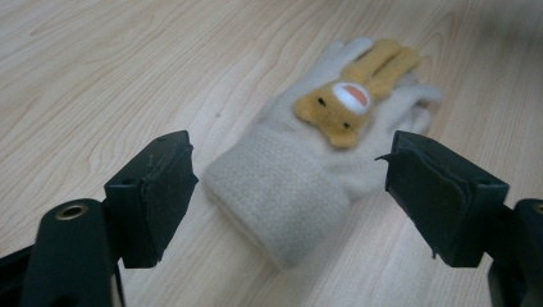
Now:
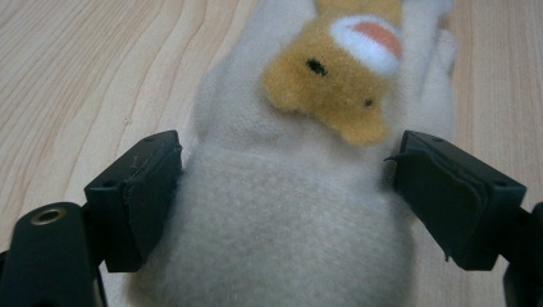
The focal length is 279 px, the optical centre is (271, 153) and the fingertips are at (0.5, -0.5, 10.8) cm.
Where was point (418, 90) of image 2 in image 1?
[389, 129]
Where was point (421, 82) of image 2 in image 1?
[393, 126]
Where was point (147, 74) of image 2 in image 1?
[235, 90]
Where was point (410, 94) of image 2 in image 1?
[382, 129]
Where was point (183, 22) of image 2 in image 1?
[263, 61]
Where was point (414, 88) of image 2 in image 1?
[386, 127]
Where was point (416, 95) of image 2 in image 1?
[387, 131]
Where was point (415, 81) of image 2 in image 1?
[388, 123]
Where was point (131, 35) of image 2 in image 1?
[229, 61]
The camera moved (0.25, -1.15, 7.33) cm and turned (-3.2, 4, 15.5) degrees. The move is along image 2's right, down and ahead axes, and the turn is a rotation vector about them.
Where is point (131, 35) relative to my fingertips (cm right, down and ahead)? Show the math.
Match in image 1: (229, 61)
Lens distortion: small
Without the rotation = (229, 61) rotated by (3.2, -4, -15.5) degrees = (182, 60)
Disparity in x = 182 − 131 = 51 px
Pixels from centre = 182 − 271 = -89 px
Depth = (focal length × move right − pixels from centre × move ahead) / disparity = (279 × 0.25 − (-89) × 7.33) / 51 = (69.75 − (-652.37)) / 51 = 722.12 / 51 = 14.2 cm
Right of the camera = (x − centre x) × depth / focal length = (131 − 271) × 14.2 / 279 = -7.1 cm
Down from the camera = (y − centre y) × depth / focal length = (35 − 153) × 14.2 / 279 = -6.0 cm
Offset = (right, down, depth) − fingertips = (-7.1, -6.0, 14.2) − (0.5, -0.5, 10.8) = (-7.6, -5.5, 3.4) cm
Would the fingertips close on that exact spot? no
